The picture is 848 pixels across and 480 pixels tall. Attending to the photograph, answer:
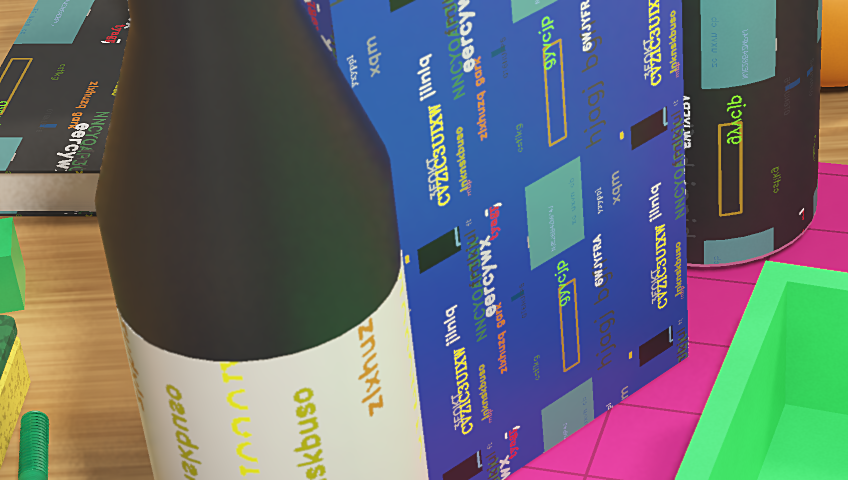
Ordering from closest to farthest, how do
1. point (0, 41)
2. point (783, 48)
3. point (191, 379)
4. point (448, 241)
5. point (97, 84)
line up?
point (191, 379) < point (448, 241) < point (783, 48) < point (97, 84) < point (0, 41)

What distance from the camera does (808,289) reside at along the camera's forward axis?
529mm

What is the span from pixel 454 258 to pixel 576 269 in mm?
46

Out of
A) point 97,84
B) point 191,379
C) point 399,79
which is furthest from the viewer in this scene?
point 97,84

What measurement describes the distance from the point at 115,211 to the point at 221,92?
36 mm

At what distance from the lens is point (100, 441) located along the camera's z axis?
57.2cm

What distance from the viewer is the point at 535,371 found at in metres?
0.533

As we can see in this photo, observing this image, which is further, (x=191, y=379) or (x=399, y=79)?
(x=399, y=79)

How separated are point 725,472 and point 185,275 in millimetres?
157

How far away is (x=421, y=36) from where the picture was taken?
457 mm

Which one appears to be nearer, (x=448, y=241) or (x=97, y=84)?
(x=448, y=241)

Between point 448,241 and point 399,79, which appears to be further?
point 448,241

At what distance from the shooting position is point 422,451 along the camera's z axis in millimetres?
457

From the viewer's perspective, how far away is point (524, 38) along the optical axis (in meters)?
0.479

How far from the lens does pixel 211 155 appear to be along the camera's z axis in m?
0.389

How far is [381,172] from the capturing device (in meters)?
0.412

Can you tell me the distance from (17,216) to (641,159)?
232 millimetres

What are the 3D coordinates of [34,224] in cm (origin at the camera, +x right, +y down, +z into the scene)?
(-12.4, -0.5, 66.1)

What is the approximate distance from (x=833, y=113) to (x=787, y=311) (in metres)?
0.154

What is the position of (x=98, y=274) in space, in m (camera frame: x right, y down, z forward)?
(-0.099, 0.011, 0.636)

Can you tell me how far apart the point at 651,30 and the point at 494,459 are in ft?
0.386

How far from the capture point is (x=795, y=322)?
1.762ft

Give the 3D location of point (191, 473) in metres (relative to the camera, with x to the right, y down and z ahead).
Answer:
(-0.048, 0.048, 0.432)
